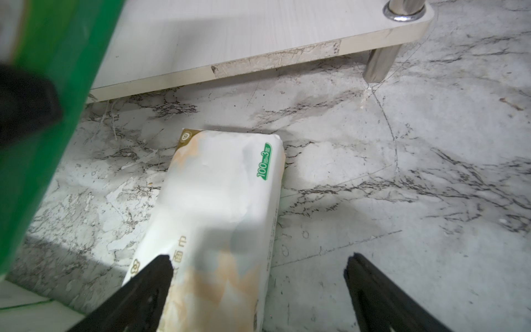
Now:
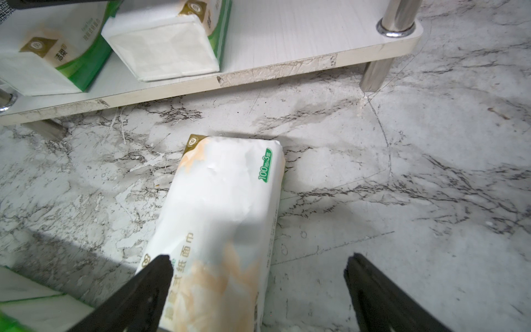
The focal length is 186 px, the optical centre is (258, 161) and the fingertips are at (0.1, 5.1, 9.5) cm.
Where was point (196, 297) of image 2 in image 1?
[189, 307]
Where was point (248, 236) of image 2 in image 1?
[246, 238]
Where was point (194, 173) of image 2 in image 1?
[187, 171]
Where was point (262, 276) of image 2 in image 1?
[262, 281]
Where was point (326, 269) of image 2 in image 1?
[330, 271]
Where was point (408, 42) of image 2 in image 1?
[418, 26]
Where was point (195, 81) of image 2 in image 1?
[188, 71]
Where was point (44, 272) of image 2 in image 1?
[31, 276]
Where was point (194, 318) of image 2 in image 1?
[188, 329]
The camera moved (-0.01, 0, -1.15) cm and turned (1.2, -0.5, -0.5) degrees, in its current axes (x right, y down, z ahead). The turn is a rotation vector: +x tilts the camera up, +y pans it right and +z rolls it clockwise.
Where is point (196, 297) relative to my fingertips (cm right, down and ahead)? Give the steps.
In image 1: (189, 307)
Lens distortion: small
Without the rotation = (189, 307) rotated by (-1.2, 0.5, 0.5) degrees = (188, 312)
Shift in y = 312 − 297 = 15 px
Pixels from centre = 312 − 161 = 151 px
Depth = (focal length × move down − pixels from centre × move ahead) / shift = (186 × 0 − 151 × (-1.15)) / 15 = (0 − (-173.65)) / 15 = 173.65 / 15 = 11.6 cm
Right of the camera ≈ -3.9 cm
Down from the camera ≈ 7.9 cm
From the fingertips = (right, down, depth) − fingertips = (-3.9, 7.9, 11.6) − (0.1, 5.1, 9.5) = (-4.0, 2.8, 2.1) cm
Is that point where the fingertips would close? no
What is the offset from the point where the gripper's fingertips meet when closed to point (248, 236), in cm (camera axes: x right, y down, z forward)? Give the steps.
In image 1: (246, 238)
Lens distortion: small
Without the rotation = (246, 238) rotated by (-1.2, 0.5, 0.5) degrees = (247, 242)
Shift in y = 242 − 236 = 6 px, too small to triangulate
Estimated depth ≈ 12.6 cm
Right of the camera ≈ -0.7 cm
Down from the camera ≈ 4.7 cm
From the fingertips = (right, down, depth) − fingertips = (-0.7, 4.7, 12.6) − (0.1, 5.1, 9.5) = (-0.8, -0.4, 3.1) cm
Is that point where the fingertips would close? no
